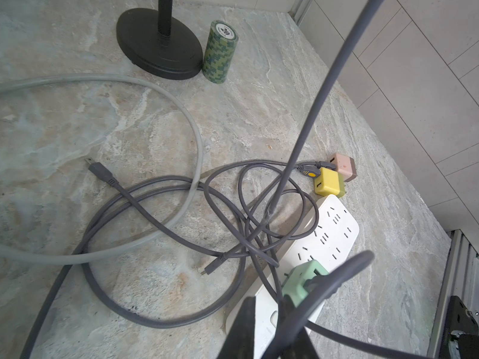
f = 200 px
If I add a logo on one half, which half keeps it off the white power strip, left or right?
left
Horizontally in the camera view, the space between the white power strip and the green roll lies on which side of the white power strip, right or left?
left
If y grows downward from the top of the photo, does the white power strip have a bigger y than the green roll?
yes
